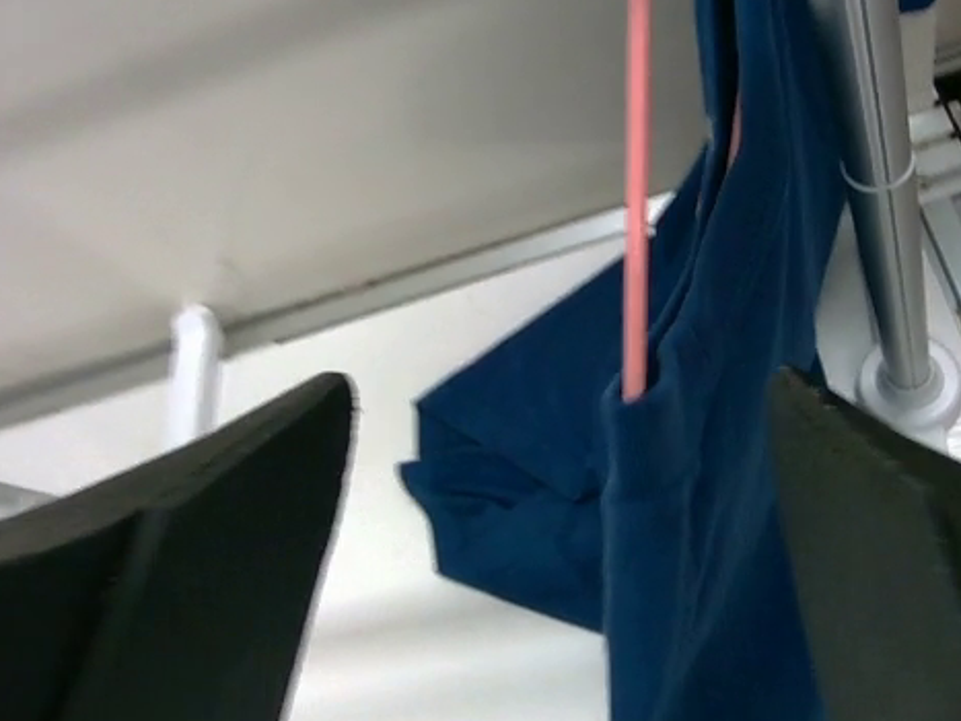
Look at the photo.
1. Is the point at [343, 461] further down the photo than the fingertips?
Yes.
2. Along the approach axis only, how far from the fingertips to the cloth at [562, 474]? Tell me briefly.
The gripper's remaining advance to be level with the cloth at [562, 474] is 156 millimeters.
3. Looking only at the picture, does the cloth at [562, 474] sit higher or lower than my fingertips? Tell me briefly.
The cloth at [562, 474] is lower in the picture.
